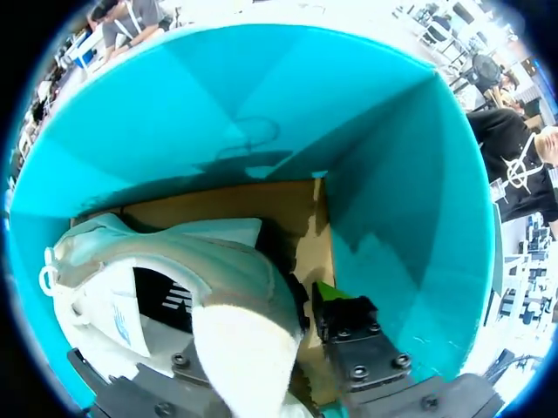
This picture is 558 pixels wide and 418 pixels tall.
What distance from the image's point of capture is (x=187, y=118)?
5.6 cm

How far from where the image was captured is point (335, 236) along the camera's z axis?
0.150 m

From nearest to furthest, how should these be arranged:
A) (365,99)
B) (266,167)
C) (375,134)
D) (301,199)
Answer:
(365,99)
(375,134)
(266,167)
(301,199)

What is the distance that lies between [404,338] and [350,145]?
0.373 ft

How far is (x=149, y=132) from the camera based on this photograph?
0.055 meters

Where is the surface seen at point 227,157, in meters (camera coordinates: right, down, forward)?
(-0.036, -0.032, 0.096)

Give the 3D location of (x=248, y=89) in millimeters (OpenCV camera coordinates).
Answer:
(-15, -42, 50)

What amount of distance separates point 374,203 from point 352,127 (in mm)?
42

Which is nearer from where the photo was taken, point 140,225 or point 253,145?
point 253,145

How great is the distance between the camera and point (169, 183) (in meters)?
0.113

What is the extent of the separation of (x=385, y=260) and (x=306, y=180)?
99 millimetres

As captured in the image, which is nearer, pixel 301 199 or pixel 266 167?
pixel 266 167

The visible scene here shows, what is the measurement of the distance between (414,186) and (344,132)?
4.6cm

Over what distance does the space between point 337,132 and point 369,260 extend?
7.6 cm

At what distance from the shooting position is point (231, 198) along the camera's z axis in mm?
150

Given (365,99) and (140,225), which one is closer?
(365,99)

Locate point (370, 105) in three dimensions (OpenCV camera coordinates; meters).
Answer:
(0.033, -0.046, 0.063)

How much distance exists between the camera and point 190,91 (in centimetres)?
4.3

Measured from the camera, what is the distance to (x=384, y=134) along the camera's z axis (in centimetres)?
7.3

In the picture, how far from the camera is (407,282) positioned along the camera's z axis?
68 mm

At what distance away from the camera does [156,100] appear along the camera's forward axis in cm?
4.0

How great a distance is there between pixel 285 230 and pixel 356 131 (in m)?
0.098

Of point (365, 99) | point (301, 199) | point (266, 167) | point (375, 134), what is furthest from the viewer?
point (301, 199)
